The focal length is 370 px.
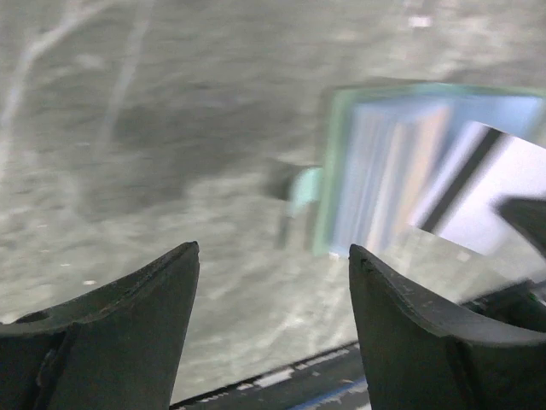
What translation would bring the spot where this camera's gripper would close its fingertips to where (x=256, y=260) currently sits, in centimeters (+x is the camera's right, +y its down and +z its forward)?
(-0.9, 1.5, 6.9)

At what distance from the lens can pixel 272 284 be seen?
23.6 cm

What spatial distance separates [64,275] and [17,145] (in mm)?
62

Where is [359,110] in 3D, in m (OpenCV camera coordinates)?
(0.044, -0.048, 0.187)

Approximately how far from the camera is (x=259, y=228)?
20.7 centimetres

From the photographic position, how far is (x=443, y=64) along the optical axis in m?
0.209

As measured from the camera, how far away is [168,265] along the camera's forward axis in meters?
0.116

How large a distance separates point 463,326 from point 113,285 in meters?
0.085

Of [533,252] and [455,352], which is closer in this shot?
[455,352]

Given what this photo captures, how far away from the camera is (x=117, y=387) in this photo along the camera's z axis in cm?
8.0

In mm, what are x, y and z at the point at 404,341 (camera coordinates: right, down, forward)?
(28, 29, 78)

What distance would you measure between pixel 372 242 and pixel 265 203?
0.072 metres

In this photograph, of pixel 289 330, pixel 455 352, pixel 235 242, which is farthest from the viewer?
pixel 289 330

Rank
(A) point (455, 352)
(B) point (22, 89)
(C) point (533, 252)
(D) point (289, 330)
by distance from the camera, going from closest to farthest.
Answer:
(A) point (455, 352), (B) point (22, 89), (D) point (289, 330), (C) point (533, 252)

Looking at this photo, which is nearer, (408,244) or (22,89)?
(22,89)

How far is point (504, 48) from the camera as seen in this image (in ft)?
0.746

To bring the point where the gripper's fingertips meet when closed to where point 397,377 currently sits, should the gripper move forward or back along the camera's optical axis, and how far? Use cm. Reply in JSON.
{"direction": "back", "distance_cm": 6.7}

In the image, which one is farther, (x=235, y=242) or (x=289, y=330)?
(x=289, y=330)

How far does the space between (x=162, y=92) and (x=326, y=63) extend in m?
0.077

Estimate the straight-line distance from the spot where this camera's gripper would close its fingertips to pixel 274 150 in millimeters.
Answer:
58

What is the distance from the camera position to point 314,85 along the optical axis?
0.177 metres

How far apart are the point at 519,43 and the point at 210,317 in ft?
0.867

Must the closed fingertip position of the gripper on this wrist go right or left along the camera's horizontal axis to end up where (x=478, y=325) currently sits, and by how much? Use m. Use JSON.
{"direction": "right", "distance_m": 0.039}

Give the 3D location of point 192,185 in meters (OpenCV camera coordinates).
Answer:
(-0.037, -0.009, 0.173)

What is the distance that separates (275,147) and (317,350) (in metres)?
0.197

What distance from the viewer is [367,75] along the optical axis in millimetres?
189

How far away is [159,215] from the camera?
0.173 meters
